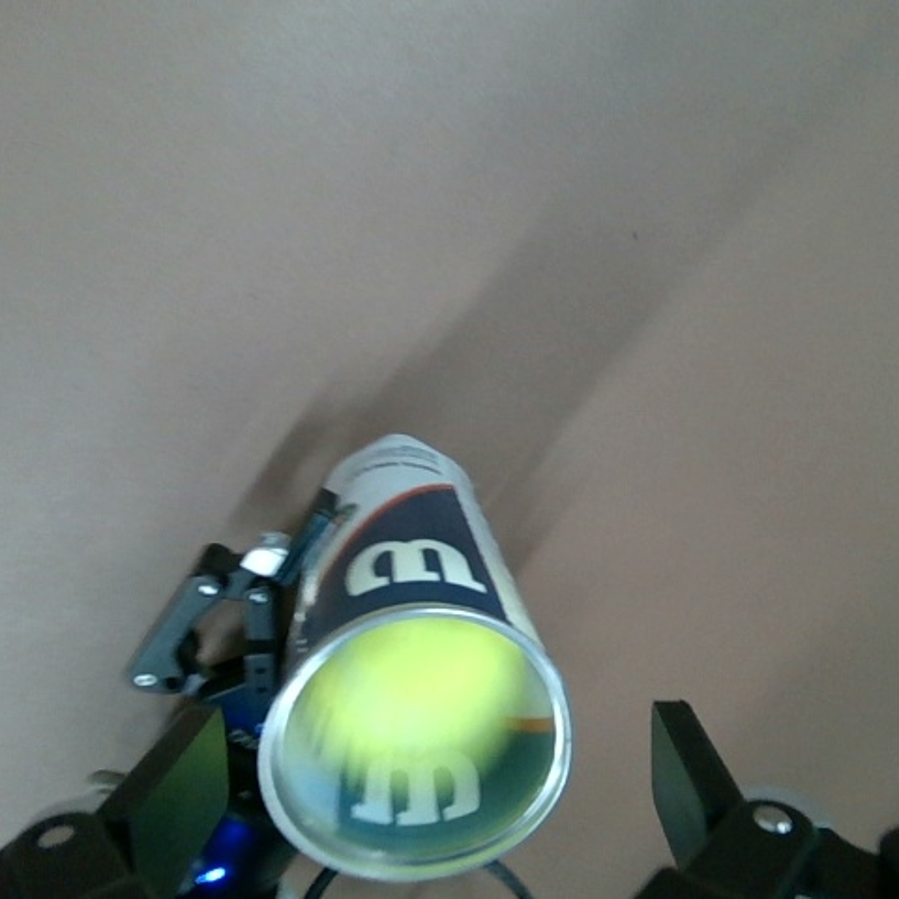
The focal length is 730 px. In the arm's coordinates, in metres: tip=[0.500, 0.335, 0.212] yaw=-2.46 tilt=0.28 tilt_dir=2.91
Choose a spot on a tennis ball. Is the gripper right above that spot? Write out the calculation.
Tennis ball: at (418, 688)
Spot straight below the gripper: (428, 658)
Error right in the picture ~ -0.003 m
Error up in the picture ~ -0.010 m
Picture right, in the arm's axes = (cos(yaw), sin(yaw)) = (cos(-2.46), sin(-2.46)) = (-0.777, -0.630)
Picture up, in the arm's axes = (-sin(yaw), cos(yaw)) = (0.630, -0.777)
Move = error right * picture right + error up * picture up = -0.003 * (-0.777, -0.630) + (-0.010) * (0.630, -0.777) = (-0.004, 0.010) m
New position = tip + move = (0.500, 0.335) + (-0.004, 0.010) = (0.496, 0.345) m
Distance to move = sqrt((-0.004)**2 + 0.010**2) = 0.011 m
Lined up (within 0.02 m)? 0.011 < 0.02, so yes
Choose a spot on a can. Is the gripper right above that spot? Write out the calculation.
Can: at (384, 806)
Spot straight below the gripper: (428, 658)
Error right in the picture ~ -0.014 m
Error up in the picture ~ -0.035 m
Picture right, in the arm's axes = (cos(yaw), sin(yaw)) = (cos(-2.46), sin(-2.46)) = (-0.777, -0.630)
Picture up, in the arm's axes = (-sin(yaw), cos(yaw)) = (0.630, -0.777)
Move = error right * picture right + error up * picture up = -0.014 * (-0.777, -0.630) + (-0.035) * (0.630, -0.777) = (-0.011, 0.036) m
New position = tip + move = (0.500, 0.335) + (-0.011, 0.036) = (0.489, 0.371) m
Distance to move = sqrt((-0.011)**2 + 0.036**2) = 0.038 m
Lined up (within 0.02 m)? 0.038 >= 0.02, so no
